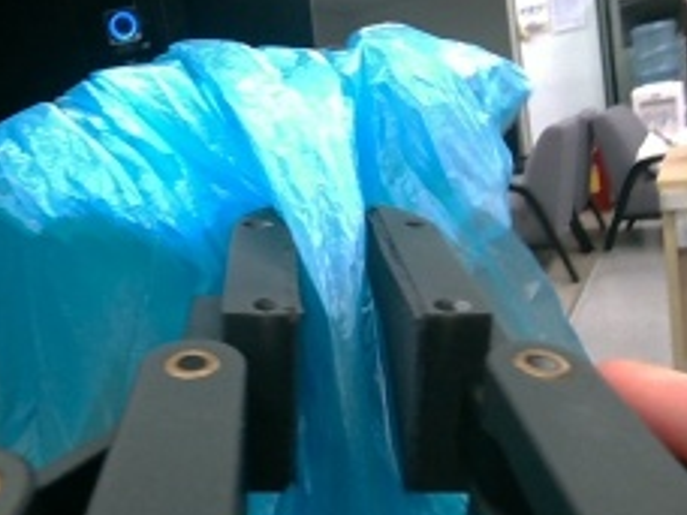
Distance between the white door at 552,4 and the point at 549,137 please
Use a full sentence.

The straight-line distance between the white door at 552,4 and the point at 549,137 is 1.76 meters.

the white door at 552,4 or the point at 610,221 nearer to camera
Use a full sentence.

Comparing how far the white door at 552,4 and the point at 610,221 are from the camera, the nearer is the point at 610,221.

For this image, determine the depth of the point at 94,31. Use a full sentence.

Relative to the camera, the point at 94,31 sits at a depth of 1.34 meters.

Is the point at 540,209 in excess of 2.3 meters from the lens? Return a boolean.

True

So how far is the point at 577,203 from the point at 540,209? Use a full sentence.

Going straight from the point at 577,203 to the point at 540,209 covers 0.42 meters.

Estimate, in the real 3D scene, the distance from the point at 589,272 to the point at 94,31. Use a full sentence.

In the real scene, the point at 589,272 and the point at 94,31 are separated by 2.72 meters, point to point.

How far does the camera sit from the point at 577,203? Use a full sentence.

The z-distance from the camera to the point at 577,203 is 3.63 meters.

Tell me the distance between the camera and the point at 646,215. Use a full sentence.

The point at 646,215 is at a depth of 3.63 meters.

